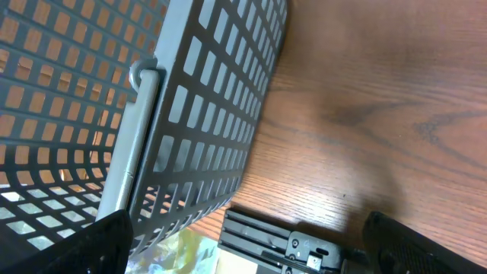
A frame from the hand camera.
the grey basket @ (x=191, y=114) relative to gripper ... 3.8 cm to the left, 0.9 cm up and 9.6 cm forward.
